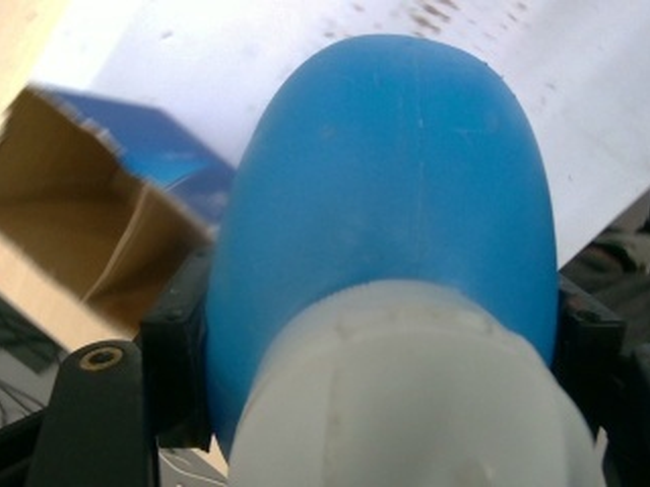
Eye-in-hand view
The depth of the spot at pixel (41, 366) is 1169 mm.
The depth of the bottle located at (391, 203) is 71 mm.
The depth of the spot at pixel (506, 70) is 375 mm.
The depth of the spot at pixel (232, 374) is 73 mm.
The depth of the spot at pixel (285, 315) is 69 mm.
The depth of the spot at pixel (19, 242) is 291 mm.
